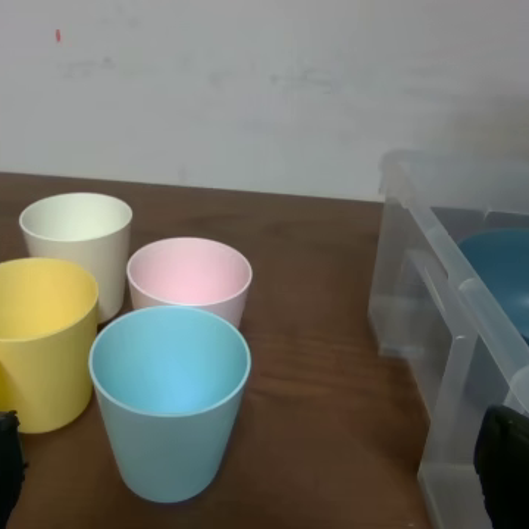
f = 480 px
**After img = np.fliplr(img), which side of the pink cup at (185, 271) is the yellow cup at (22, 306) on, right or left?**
right

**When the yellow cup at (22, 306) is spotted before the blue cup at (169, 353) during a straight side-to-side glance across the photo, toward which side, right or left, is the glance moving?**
right

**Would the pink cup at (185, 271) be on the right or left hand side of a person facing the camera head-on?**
right

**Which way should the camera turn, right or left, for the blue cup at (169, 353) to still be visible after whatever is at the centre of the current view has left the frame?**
left

